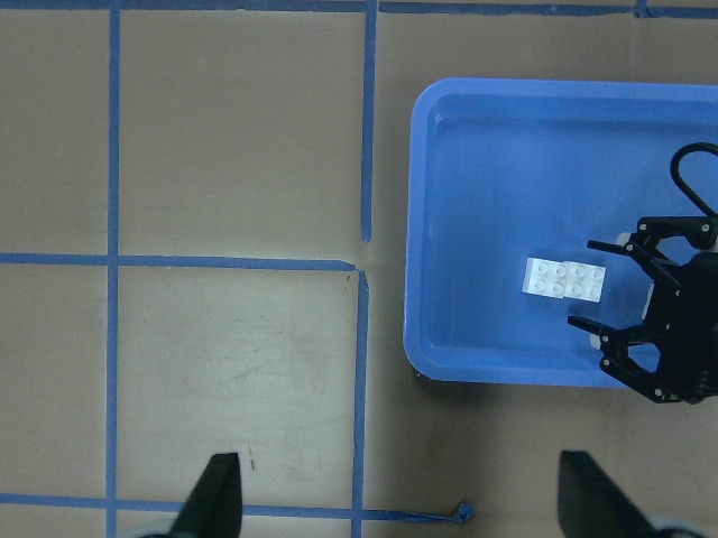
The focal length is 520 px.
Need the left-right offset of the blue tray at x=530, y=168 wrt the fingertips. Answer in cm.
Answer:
right by 14.1 centimetres
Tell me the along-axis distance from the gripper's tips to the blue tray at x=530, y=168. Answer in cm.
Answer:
34.0 centimetres
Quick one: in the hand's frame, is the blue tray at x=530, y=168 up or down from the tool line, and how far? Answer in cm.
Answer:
up by 11.5 centimetres
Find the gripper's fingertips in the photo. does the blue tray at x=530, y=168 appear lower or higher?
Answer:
higher
